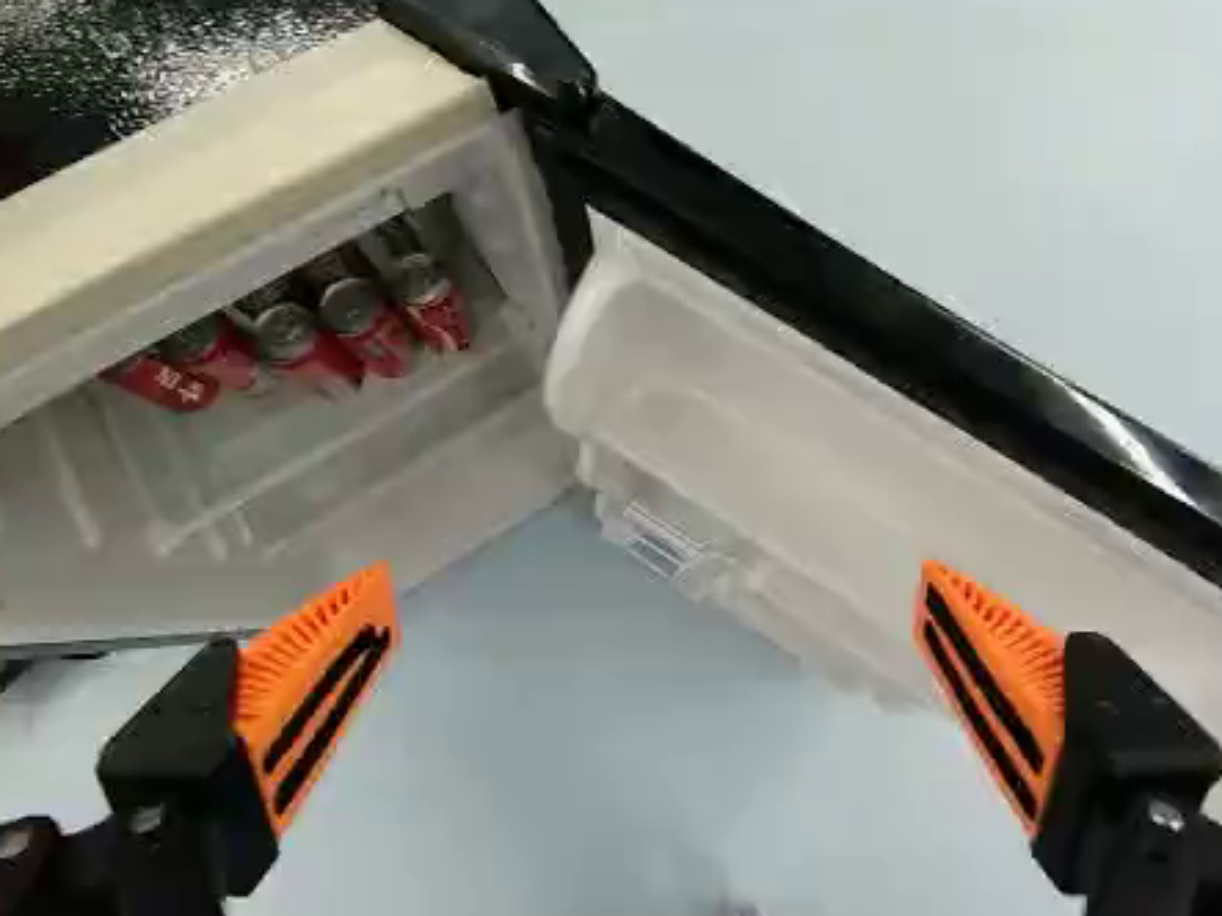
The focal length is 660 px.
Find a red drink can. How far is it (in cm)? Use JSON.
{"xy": [202, 349], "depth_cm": 53.6}
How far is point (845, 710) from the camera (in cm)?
94.6
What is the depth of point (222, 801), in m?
0.113
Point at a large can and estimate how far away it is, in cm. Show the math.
Pixel: (288, 337)
Edge pixels: (263, 312), (341, 394)
Size in pixels = sqrt((341 - 263)^2 + (394 - 312)^2) = 113 px
Real size: about 9.3 cm
Distance = focal length * real size / size in pixels = 660 * 9.3 / 113 = 54.3 cm
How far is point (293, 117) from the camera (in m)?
0.246
